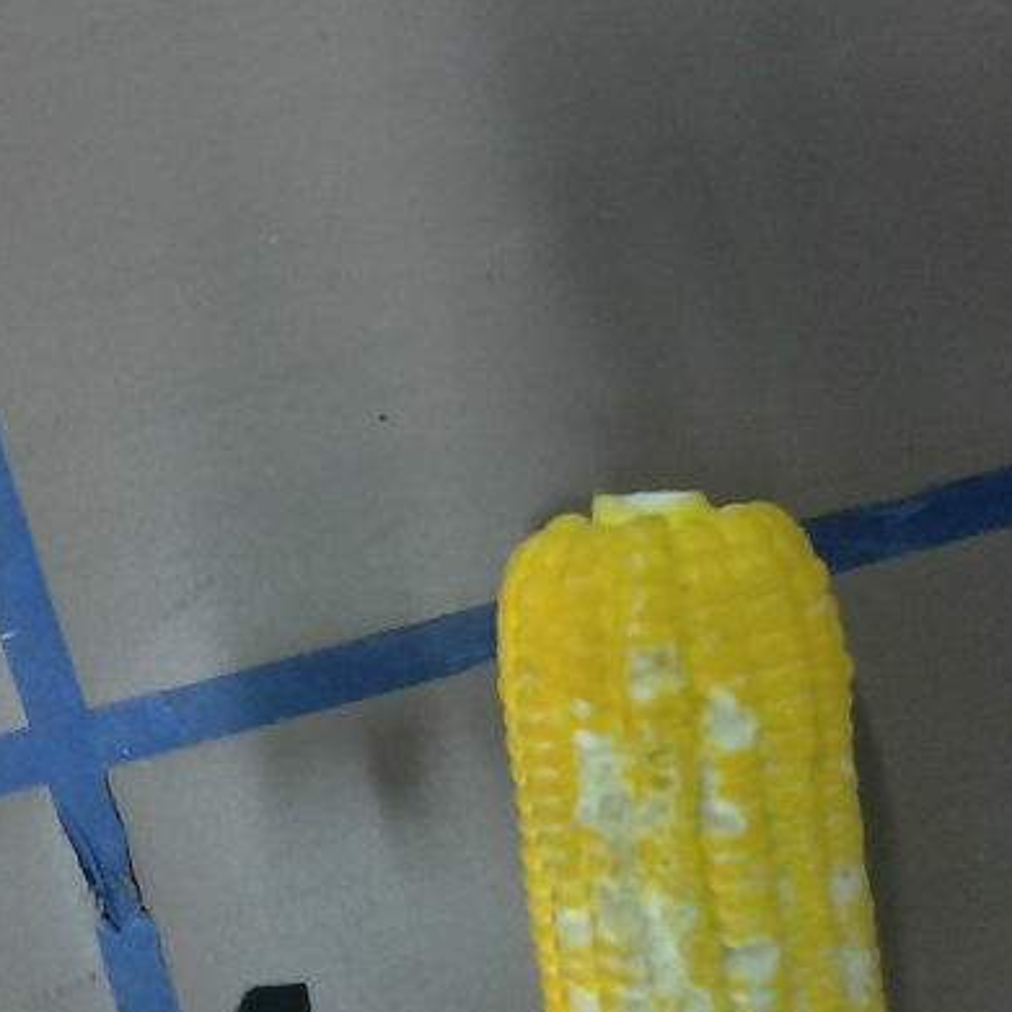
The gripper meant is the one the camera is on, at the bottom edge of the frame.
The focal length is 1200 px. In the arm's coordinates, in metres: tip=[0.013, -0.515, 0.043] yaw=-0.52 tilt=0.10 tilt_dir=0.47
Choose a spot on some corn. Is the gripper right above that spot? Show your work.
Corn: at (684, 832)
Going straight down, the gripper lands at: (669, 1009)
Offset right in the image ~ 0.002 m
Offset up in the image ~ 0.024 m
Image right, in the arm's axes = (cos(yaw), sin(yaw)) = (cos(-0.52), sin(-0.52)) = (0.868, -0.497)
Image up, in the arm's axes = (-sin(yaw), cos(yaw)) = (0.497, 0.868)
Move = offset right * image right + offset up * image up = 0.002 * (0.868, -0.497) + 0.024 * (0.497, 0.868) = (0.014, 0.020) m
Target = tip + move = (0.013, -0.515) + (0.014, 0.020) = (0.027, -0.495) m
Length of the move = sqrt(0.014**2 + 0.020**2) = 0.024 m
Lined up (within 0.02 m)? 0.024 >= 0.02, so no
